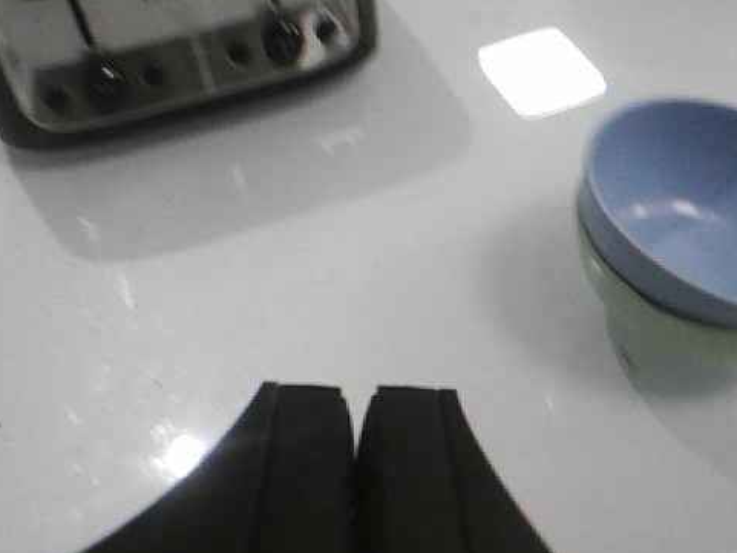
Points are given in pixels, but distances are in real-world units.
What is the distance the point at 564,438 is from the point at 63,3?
0.35 metres

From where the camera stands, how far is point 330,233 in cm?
44.0

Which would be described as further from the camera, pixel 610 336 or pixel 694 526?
pixel 610 336

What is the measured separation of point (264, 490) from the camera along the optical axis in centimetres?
8.7

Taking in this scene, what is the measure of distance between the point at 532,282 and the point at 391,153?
0.13 metres

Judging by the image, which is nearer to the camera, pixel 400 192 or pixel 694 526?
pixel 694 526

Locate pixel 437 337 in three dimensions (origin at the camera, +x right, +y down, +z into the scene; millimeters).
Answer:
(36, 32, 389)

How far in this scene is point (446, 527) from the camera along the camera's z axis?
0.08 meters

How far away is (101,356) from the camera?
39.2 cm

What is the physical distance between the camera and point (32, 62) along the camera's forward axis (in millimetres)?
439

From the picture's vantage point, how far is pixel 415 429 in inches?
4.07

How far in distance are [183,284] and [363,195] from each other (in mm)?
121

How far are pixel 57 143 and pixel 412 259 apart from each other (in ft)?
0.79

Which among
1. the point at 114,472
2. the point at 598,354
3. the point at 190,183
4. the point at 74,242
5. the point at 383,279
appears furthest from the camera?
the point at 190,183

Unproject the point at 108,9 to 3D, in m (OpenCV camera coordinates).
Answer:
(-0.150, -0.154, 0.434)

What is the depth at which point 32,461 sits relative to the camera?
35.3 cm

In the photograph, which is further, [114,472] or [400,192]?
[400,192]

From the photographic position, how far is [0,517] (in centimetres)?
33.6

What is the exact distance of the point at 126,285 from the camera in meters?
0.42

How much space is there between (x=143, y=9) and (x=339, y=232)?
17.4cm

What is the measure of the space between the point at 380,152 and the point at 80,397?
235mm

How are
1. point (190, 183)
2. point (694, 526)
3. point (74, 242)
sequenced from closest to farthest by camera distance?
1. point (694, 526)
2. point (74, 242)
3. point (190, 183)

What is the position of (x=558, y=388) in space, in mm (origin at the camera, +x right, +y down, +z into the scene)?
(92, 54, 366)
